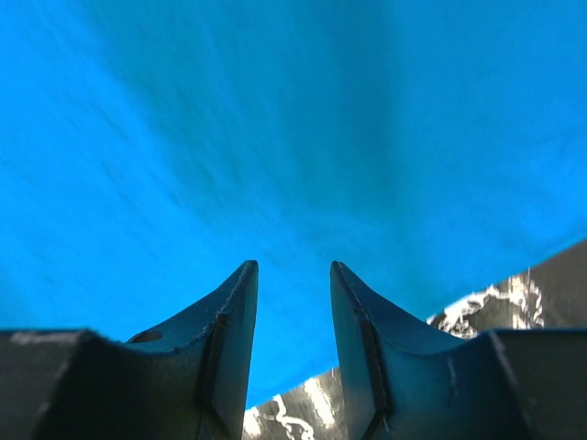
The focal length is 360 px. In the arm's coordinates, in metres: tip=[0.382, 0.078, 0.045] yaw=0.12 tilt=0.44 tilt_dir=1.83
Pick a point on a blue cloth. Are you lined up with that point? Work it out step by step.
Blue cloth: pixel (398, 139)
Where the gripper would land: (298, 232)
Offset right in the picture ~ 0.045 m
Offset up in the picture ~ 0.047 m
Picture right, in the arm's axes = (cos(yaw), sin(yaw)) = (cos(0.12), sin(0.12)) = (0.993, 0.120)
Picture up, in the arm's axes = (-sin(yaw), cos(yaw)) = (-0.120, 0.993)
Move = offset right * picture right + offset up * picture up = 0.045 * (0.993, 0.120) + 0.047 * (-0.120, 0.993) = (0.039, 0.052) m
New position = tip + move = (0.382, 0.078) + (0.039, 0.052) = (0.421, 0.130) m
Length of the move = sqrt(0.039**2 + 0.052**2) = 0.065 m
Lined up (within 0.02 m)? 0.065 >= 0.02, so no
